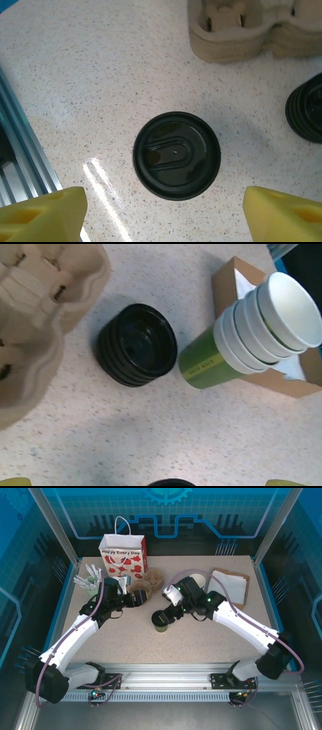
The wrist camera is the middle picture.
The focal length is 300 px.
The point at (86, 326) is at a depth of 37.7 cm.
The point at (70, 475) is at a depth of 29.3 cm.
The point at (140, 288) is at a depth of 46.3 cm.
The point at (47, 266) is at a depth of 30.0 cm.
